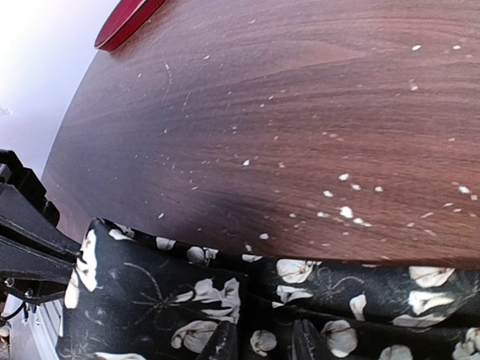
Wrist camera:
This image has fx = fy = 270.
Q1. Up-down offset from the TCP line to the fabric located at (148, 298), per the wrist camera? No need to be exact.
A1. Up: 2 centimeters.

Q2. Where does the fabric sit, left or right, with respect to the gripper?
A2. Left.

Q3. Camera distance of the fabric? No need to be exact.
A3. 8 centimeters.

